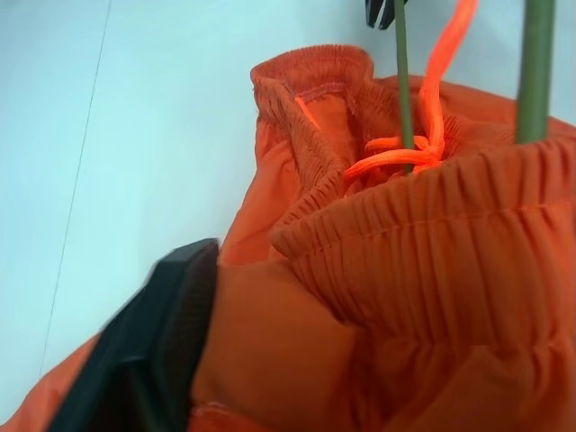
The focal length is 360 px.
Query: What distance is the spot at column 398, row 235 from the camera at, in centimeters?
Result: 6.3 centimeters
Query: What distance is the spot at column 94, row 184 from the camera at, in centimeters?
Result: 27.8 centimeters
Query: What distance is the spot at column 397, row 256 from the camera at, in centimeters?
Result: 6.3 centimeters
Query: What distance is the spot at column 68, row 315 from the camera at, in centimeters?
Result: 23.1 centimeters
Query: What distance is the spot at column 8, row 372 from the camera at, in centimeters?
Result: 22.6 centimeters
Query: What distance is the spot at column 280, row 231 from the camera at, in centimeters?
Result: 7.8 centimeters
